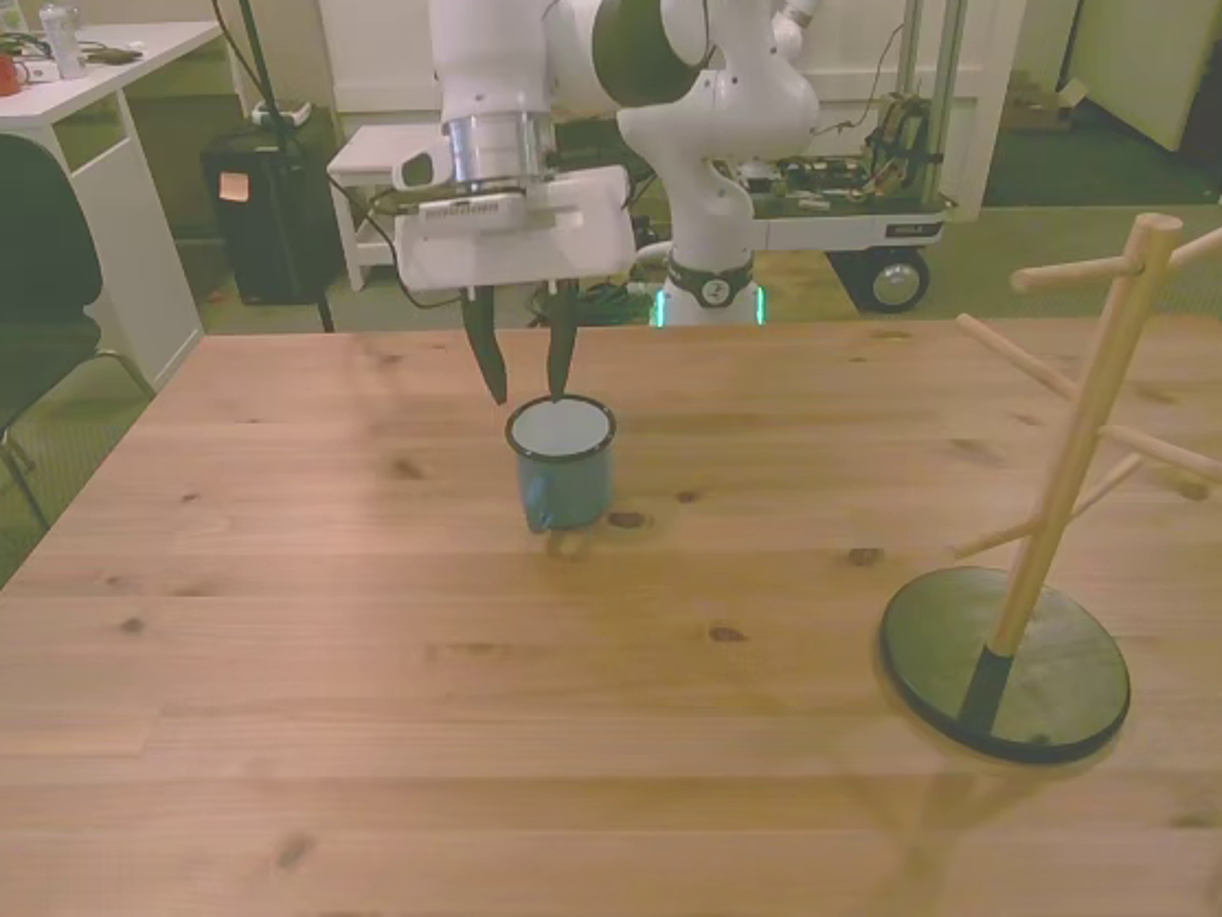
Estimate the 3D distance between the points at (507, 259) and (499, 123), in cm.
10.3
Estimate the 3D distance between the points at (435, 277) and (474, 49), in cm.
18.0
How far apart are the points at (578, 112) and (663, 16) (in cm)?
11.6
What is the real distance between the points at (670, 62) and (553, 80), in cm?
10.1
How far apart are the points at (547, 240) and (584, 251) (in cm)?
3.2
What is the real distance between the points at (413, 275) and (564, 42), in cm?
22.0
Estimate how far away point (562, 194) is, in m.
0.648
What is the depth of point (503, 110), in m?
0.633
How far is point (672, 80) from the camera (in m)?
0.648
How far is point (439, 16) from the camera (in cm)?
63.0
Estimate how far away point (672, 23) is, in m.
0.628
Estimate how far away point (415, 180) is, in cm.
67.6
